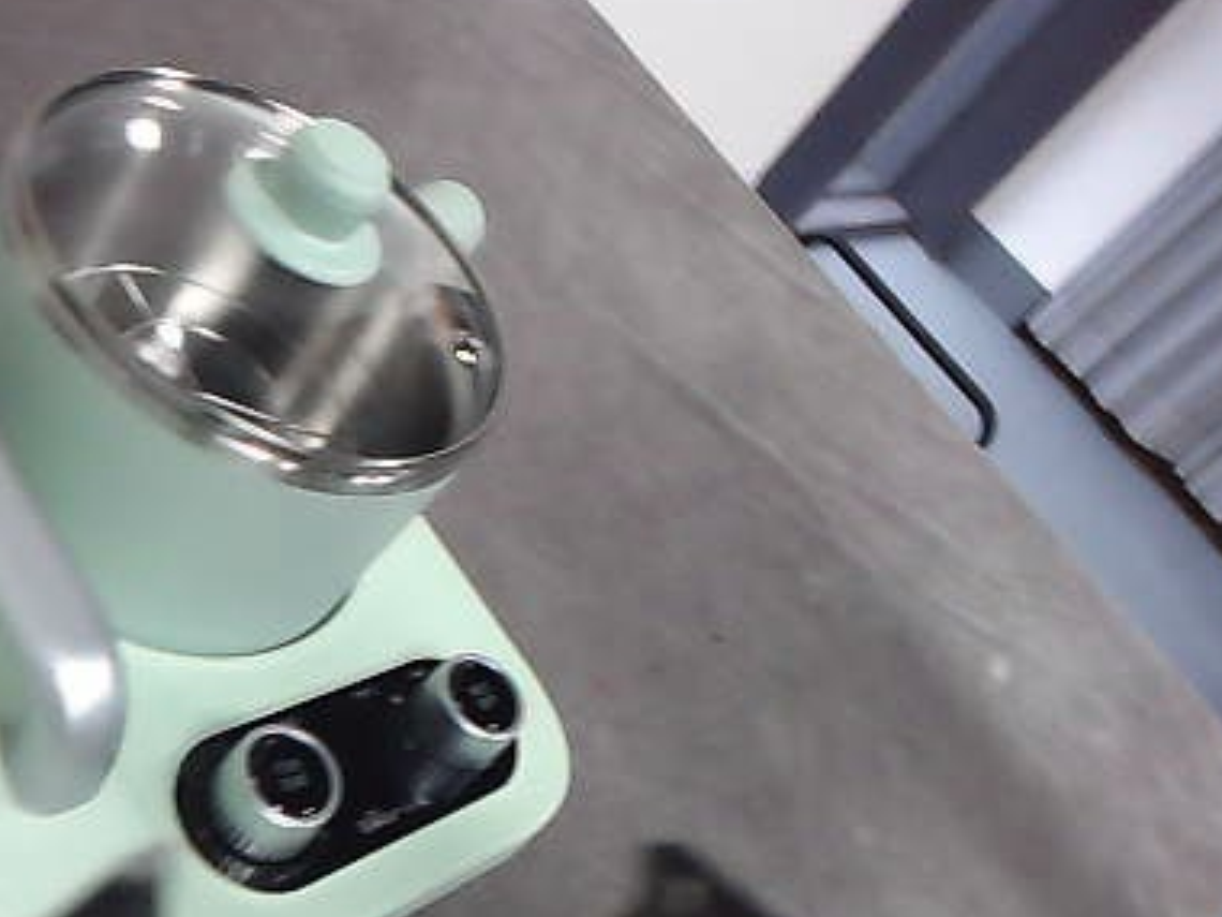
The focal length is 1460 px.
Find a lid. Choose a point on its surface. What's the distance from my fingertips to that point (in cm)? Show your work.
Where the fingertips would meet: at (418, 896), depth ~ 12.3 cm
Lid: at (229, 246), depth ~ 41.7 cm
Ahead = object depth - fingertip depth = 41.7 - 12.3 = 29.4 cm
Right of the fingertips ~ -5.2 cm
Down from the fingertips ~ -11.5 cm
Straight-line distance = sqrt(ahead**2 + right**2 + down**2) = sqrt(29.4**2 + (-5.2)**2 + (-11.5)**2) = 32.0 cm
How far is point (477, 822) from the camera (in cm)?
45.2
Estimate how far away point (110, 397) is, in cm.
37.0
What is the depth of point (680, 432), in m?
0.776
